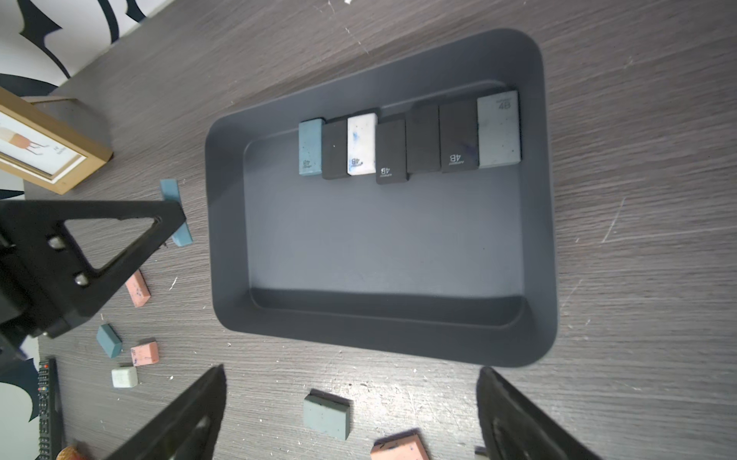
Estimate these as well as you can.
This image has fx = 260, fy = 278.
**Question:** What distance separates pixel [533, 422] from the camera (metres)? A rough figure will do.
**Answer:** 0.06m

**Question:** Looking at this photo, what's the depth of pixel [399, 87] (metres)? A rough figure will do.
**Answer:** 0.20m

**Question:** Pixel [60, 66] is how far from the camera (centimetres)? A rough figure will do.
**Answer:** 45cm

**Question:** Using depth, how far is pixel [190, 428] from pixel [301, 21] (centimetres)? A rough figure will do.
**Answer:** 30cm

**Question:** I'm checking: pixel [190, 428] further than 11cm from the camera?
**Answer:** No

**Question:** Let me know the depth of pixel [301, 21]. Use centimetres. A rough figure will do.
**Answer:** 25cm

